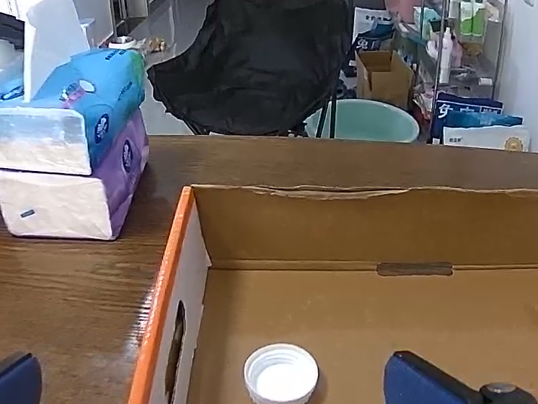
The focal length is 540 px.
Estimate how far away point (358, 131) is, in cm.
189.9
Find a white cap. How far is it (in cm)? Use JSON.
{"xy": [279, 372], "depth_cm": 29.4}
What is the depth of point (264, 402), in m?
0.282
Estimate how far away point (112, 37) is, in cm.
326.1
